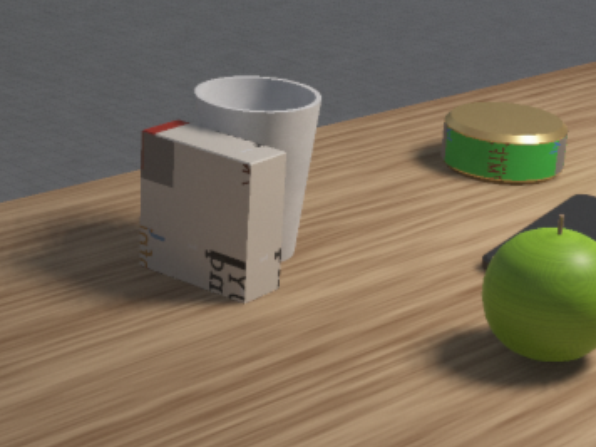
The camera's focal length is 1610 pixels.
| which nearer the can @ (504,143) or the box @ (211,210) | The box. |
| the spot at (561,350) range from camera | 79.3 cm. |
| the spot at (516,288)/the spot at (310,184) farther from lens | The spot at (310,184). |
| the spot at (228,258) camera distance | 86.4 cm. |
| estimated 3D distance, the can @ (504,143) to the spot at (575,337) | 29.4 cm. |
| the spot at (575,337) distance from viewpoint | 78.7 cm. |
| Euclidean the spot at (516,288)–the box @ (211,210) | 17.5 cm. |
